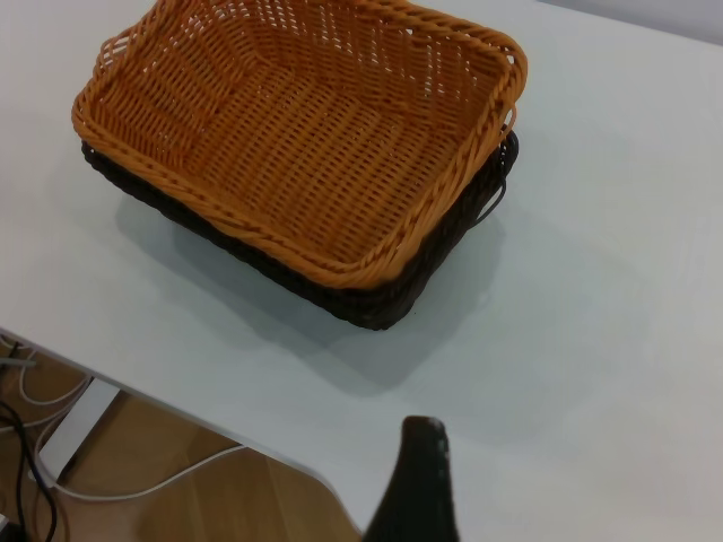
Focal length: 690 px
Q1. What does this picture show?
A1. An orange-brown woven basket is nested in a dark one on a white table, with cables on the wooden floor below and a blurry dark gripper tip at the bottom edge.

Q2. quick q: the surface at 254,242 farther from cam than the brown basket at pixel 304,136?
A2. No.

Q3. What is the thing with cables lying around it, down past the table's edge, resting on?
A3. The wood-look floor

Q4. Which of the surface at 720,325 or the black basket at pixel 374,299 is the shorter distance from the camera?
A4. The black basket at pixel 374,299 is closer.

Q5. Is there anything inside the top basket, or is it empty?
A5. The top basket is empty.

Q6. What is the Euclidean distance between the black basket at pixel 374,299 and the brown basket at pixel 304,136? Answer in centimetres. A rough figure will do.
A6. Looks like 19 cm.

